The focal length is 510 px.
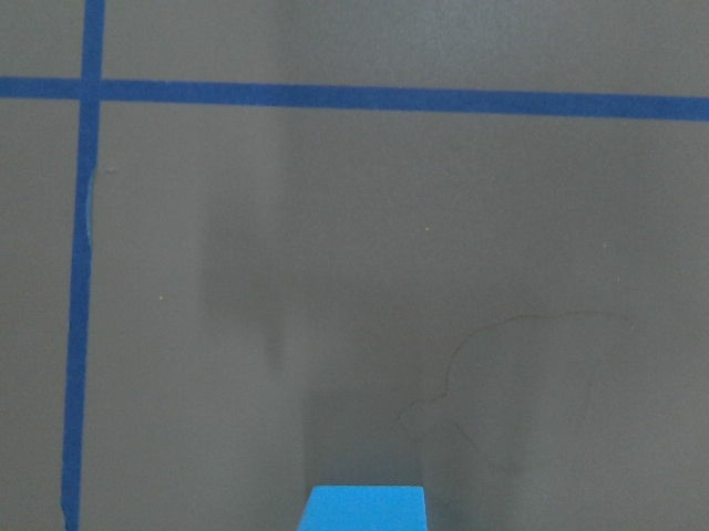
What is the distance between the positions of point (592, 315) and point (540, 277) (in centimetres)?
2.8

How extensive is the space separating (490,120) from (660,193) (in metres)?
0.079

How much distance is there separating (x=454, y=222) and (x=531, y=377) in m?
0.077

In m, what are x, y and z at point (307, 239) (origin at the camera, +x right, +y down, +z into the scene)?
(-0.022, -0.011, 0.234)

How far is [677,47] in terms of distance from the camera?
21.7cm

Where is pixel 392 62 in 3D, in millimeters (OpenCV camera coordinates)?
(17, -90, 228)

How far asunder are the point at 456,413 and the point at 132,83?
0.700 ft

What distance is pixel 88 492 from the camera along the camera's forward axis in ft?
0.808

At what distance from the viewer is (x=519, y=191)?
0.225 meters

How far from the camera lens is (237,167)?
0.772 feet

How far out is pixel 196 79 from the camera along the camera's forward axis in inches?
9.29

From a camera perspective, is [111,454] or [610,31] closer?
[610,31]

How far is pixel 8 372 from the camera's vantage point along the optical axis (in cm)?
24.8

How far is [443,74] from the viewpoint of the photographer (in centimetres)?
22.6

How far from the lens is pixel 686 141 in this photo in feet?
0.715

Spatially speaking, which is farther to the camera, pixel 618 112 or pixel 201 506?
pixel 201 506

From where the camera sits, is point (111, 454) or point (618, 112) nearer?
point (618, 112)

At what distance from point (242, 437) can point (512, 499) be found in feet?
0.414

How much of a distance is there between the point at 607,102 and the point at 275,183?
0.492 ft

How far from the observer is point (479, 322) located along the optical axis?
0.228m

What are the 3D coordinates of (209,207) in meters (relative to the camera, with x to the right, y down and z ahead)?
(-0.067, -0.026, 0.237)
